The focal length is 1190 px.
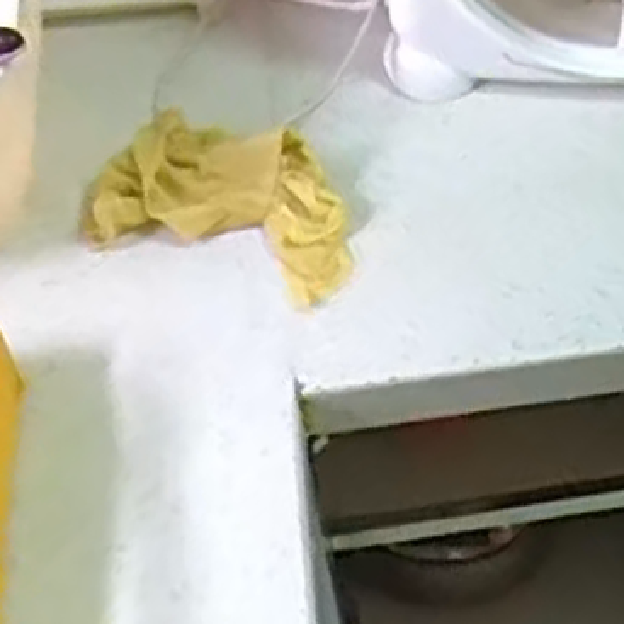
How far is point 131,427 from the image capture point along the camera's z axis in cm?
69.0

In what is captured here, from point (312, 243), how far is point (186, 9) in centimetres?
25.3

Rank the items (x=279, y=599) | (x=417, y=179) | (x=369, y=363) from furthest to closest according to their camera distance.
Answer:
(x=417, y=179), (x=369, y=363), (x=279, y=599)

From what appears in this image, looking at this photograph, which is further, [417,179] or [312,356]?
[417,179]

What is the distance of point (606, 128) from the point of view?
78.8 cm

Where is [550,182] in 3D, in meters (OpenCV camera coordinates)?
(0.155, -0.084, 0.766)

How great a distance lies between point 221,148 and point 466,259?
0.168 metres

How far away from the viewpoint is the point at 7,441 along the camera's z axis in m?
0.655

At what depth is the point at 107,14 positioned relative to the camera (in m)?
0.881

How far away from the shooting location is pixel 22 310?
2.429ft

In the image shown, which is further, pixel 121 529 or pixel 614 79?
pixel 614 79

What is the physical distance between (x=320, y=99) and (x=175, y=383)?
0.234m

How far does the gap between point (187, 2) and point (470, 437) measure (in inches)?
17.17

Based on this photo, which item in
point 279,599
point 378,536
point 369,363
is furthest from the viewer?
point 378,536

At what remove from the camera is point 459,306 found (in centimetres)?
70.6

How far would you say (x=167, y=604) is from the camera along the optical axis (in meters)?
0.619

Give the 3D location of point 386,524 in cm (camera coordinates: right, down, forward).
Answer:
(6.9, 18.8, 109.4)

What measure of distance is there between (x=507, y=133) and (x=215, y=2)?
0.245 metres

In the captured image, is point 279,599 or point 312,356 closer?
point 279,599

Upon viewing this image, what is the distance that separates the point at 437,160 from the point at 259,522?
27.2cm

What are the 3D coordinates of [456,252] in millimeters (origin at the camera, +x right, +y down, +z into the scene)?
(89, -36, 734)

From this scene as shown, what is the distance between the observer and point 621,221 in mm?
745

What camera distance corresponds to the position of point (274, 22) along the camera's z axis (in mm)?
885
